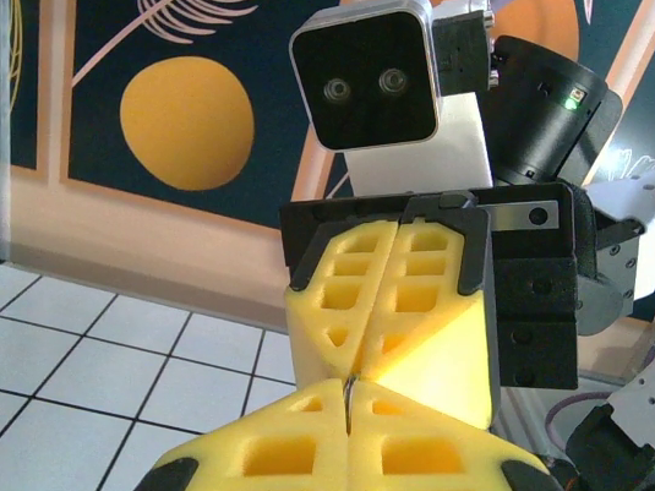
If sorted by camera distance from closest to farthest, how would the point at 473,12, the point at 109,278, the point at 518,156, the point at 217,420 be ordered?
the point at 473,12 → the point at 518,156 → the point at 217,420 → the point at 109,278

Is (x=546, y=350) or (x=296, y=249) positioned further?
(x=296, y=249)

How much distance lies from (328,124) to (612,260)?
18.5 centimetres

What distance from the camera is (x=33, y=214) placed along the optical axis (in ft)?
2.294

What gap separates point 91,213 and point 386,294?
68.0 centimetres

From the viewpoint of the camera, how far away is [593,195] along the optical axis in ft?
0.973

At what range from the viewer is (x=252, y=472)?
0.074 metres

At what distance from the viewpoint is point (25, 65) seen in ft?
2.013

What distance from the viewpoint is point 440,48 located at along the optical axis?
0.144 metres

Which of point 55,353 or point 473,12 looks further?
point 55,353

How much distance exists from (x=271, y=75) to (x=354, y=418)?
0.594 metres

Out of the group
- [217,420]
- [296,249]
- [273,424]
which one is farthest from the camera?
[217,420]

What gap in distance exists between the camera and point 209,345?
1.995ft

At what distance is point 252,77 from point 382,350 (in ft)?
1.883

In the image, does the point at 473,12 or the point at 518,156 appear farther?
the point at 518,156

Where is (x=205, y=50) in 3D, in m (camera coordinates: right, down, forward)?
(-0.154, -0.245, 0.602)

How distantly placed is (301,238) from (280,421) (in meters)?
0.108

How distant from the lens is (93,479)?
0.418 metres

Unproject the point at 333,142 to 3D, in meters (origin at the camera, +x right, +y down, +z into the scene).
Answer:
(0.002, -0.035, 0.162)

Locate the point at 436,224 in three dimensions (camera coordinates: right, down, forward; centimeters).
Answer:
(3.1, -0.6, 13.8)

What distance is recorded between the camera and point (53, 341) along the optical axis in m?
0.547

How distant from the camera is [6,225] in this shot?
2.306ft

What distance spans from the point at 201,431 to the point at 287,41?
45.9 cm
